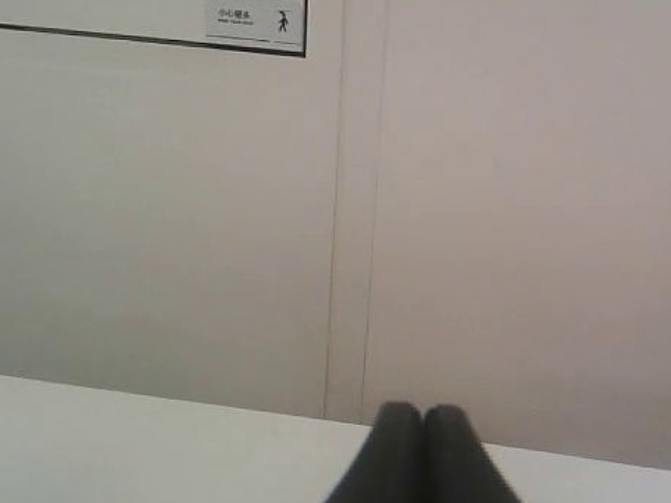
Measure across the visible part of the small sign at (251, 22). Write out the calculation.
Actual span ≈ 12.3 cm
Edge pixels: (205, 18), (303, 27)
Apparent span = √((303 - 205)² + (27 - 18)²) = 98 px
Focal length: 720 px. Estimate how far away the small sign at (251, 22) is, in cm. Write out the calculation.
Depth = focal length · actual span / apparent span = 720 · 12.3 / 98 = 90.4 cm
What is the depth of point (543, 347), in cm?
96.9
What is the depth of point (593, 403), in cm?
98.6
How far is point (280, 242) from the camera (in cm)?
96.5
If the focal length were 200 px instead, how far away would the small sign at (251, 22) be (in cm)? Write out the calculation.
Depth = focal length · actual span / apparent span = 200 · 12.3 / 98 = 25.1 cm
